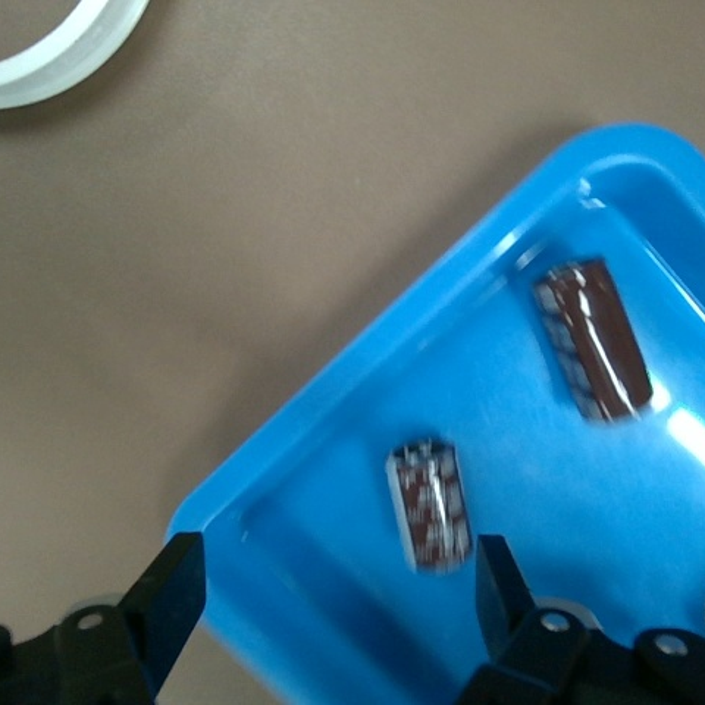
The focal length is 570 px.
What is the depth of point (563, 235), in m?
0.23
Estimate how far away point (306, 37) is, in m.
0.22
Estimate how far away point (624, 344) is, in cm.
21.1
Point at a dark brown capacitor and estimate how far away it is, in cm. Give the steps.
Pixel: (586, 323)
Opposite edges: (564, 265), (622, 415)
Size in pixels = √((622 − 564)² + (415 − 265)²) = 161 px
Actual size ≈ 6.1 cm
Depth = focal length × actual size ÷ size in pixels = 570 × 6.1 ÷ 161 = 21.6 cm
